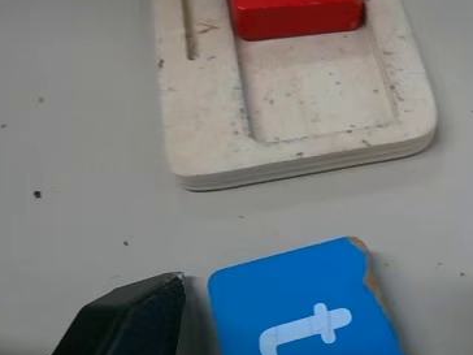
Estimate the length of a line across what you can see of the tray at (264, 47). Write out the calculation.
Actual size ~ 6.0 cm
Edges: (159, 58), (411, 33)
Size in pixels = sqrt((411 - 159)**2 + (58 - 33)**2) = 253 px
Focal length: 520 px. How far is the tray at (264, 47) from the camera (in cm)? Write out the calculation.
Distance = focal length * actual size / size in pixels = 520 * 6.0 / 253 = 12.3 cm
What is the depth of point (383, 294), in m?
0.100
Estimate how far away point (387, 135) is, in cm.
11.0
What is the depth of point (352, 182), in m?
0.110
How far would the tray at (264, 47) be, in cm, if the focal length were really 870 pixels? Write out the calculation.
Distance = focal length * actual size / size in pixels = 870 * 6.0 / 253 = 20.6 cm
